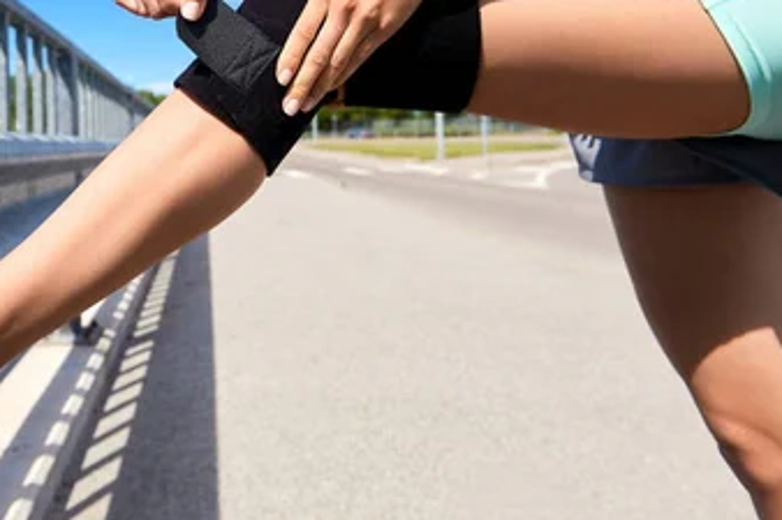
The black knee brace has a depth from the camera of 100.1 cm.
